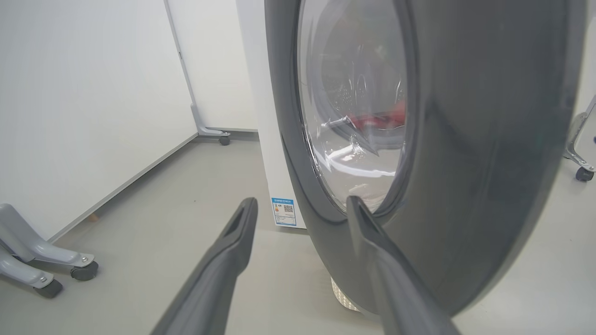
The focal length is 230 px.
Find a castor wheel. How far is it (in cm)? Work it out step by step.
Location: (84, 273)
Edges: (71, 276), (97, 268)
Apparent size = sqrt((97 - 71)^2 + (276 - 268)^2) = 27 px
True size ≈ 7.5 cm
Distance from the camera = focal length * true size / apparent size = 230 * 7.5 / 27 = 63.9 cm
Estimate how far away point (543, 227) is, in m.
0.620
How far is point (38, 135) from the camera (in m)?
0.615
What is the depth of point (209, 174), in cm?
96.7
